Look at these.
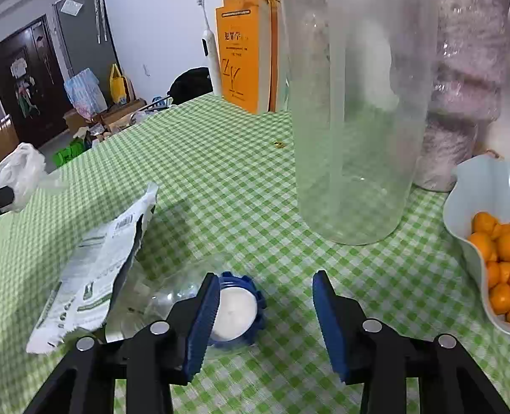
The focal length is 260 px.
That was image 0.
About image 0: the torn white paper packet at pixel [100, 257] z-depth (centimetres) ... 20
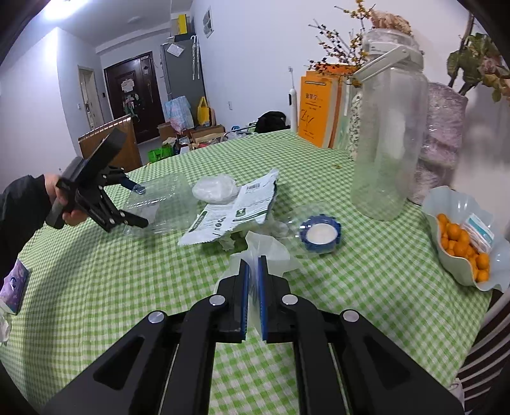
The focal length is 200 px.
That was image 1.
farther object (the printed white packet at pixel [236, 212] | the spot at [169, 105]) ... spot at [169, 105]
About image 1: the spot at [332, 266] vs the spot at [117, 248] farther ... spot at [117, 248]
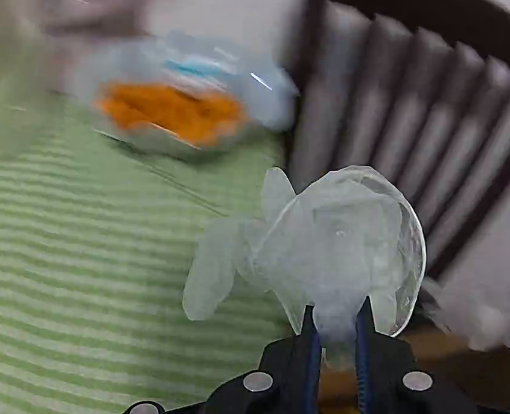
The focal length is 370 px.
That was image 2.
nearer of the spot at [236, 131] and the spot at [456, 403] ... spot at [456, 403]
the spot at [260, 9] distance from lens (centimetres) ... 49
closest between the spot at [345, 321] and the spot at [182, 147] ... spot at [345, 321]
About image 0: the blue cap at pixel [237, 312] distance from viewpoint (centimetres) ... 15
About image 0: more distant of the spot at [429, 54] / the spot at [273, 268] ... spot at [273, 268]
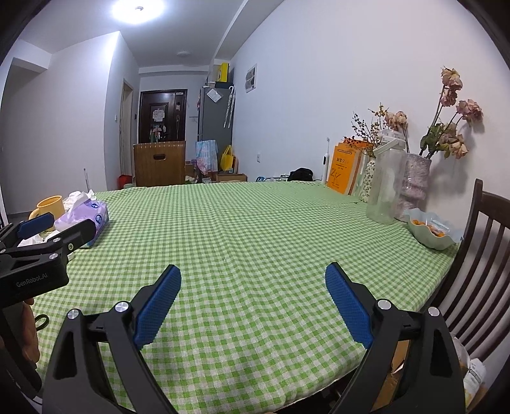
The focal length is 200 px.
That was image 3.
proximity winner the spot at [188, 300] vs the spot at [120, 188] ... spot at [188, 300]
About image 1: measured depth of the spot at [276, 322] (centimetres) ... 7
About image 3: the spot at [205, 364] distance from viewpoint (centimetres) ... 15
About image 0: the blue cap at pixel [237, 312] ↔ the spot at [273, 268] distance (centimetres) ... 6
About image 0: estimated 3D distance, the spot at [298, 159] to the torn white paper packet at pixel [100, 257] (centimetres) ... 19
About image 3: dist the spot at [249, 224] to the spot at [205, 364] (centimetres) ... 35
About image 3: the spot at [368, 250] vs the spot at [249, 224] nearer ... spot at [368, 250]
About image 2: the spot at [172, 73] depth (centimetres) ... 39
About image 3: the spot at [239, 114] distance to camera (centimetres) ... 264
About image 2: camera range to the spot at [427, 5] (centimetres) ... 36
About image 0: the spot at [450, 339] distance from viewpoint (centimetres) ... 6
